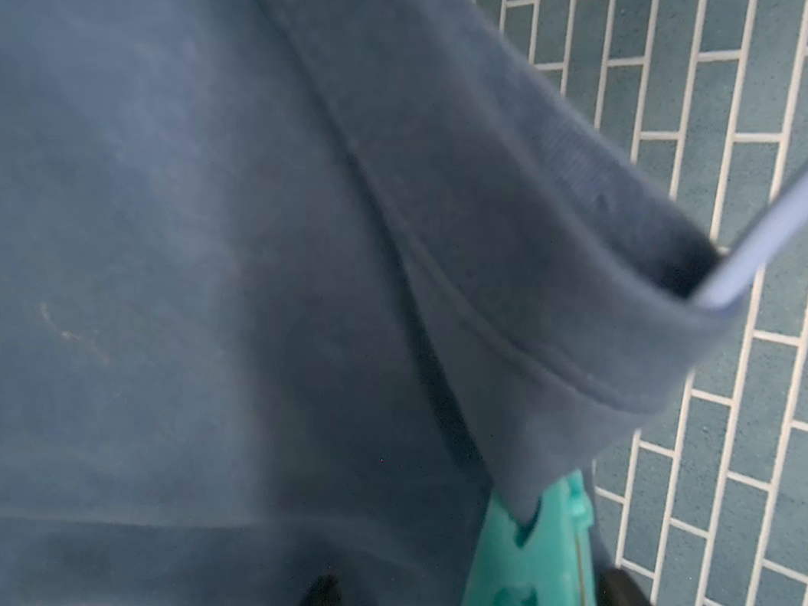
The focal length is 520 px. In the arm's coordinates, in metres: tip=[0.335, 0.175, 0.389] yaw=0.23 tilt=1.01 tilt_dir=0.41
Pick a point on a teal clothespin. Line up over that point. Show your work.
Teal clothespin: at (531, 582)
Spot straight below the gripper: (463, 593)
Error right in the image ~ 0.000 m
Error up in the image ~ 0.010 m
Image right, in the arm's axes = (cos(yaw), sin(yaw)) = (cos(0.23), sin(0.23)) = (0.974, 0.228)
Image up, in the arm's axes = (-sin(yaw), cos(yaw)) = (-0.228, 0.974)
Move = error right * image right + error up * image up = 0.000 * (0.974, 0.228) + 0.010 * (-0.228, 0.974) = (-0.002, 0.010) m
Target = tip + move = (0.335, 0.175) + (-0.002, 0.010) = (0.333, 0.185) m
Length of the move = sqrt((-0.002)**2 + 0.010**2) = 0.010 m
Lined up to begin with (within 0.02 m)? 0.010 < 0.02, so yes
